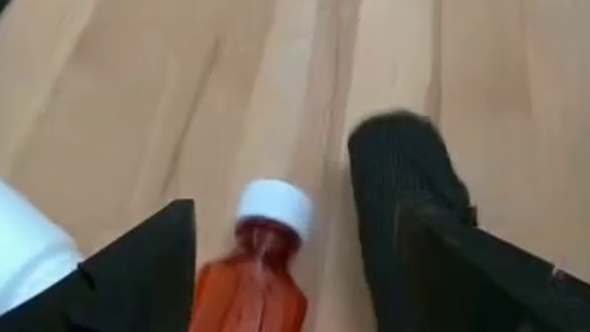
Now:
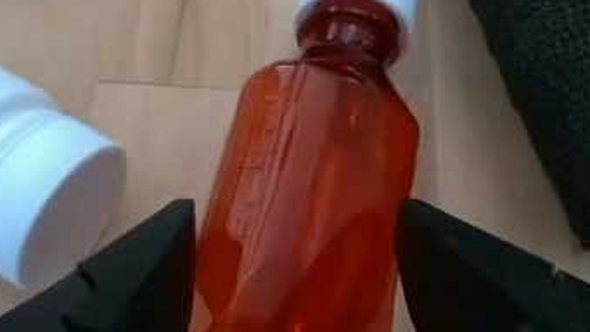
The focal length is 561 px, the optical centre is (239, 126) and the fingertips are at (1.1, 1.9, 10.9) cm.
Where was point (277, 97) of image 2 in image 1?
[216, 282]
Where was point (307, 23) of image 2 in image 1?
[241, 227]
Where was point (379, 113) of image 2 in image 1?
[279, 294]
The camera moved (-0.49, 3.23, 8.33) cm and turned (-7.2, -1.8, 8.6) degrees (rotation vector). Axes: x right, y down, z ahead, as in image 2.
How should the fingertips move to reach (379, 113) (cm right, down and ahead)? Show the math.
In image 1: (279, 294)
Lens distortion: small
Corrected for the turn = (279, 294) rotated by (7.2, 1.8, -8.6) degrees = (314, 211)
Disparity in y = 211 - 113 = 98 px
Pixels from centre = 211 - 126 = 85 px
Depth = (focal length * move down - pixels from centre * move ahead) / disparity = (561 * 3.23 - 85 * 8.33) / 98 = (1812.03 - 708.05) / 98 = 1103.98 / 98 = 11.3 cm
Right of the camera = (x - centre x) * depth / focal length = (379 - 239) * 11.3 / 561 = 2.8 cm
Down from the camera = (y - centre y) * depth / focal length = (113 - 126) * 11.3 / 561 = -0.3 cm
Offset = (right, down, depth) - fingertips = (2.8, -0.3, 11.3) - (1.1, 1.9, 10.9) = (1.7, -2.2, 0.4) cm
Between the fingers? no
